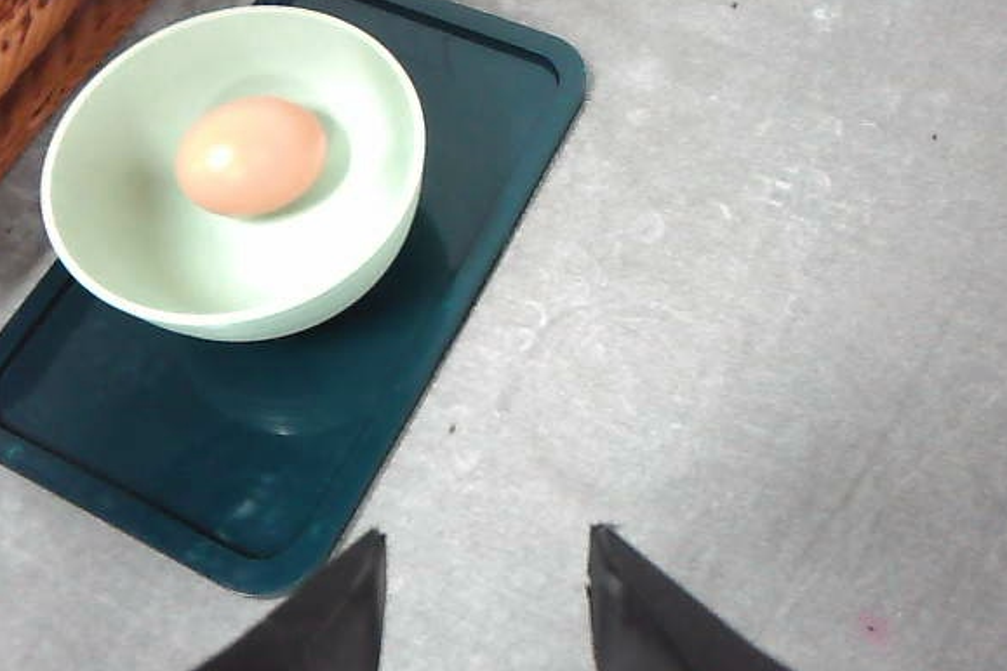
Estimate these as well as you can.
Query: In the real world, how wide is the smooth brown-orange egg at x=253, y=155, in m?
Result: The smooth brown-orange egg at x=253, y=155: about 0.058 m.
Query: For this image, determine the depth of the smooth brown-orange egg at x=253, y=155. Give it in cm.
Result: It's 29.9 cm away.
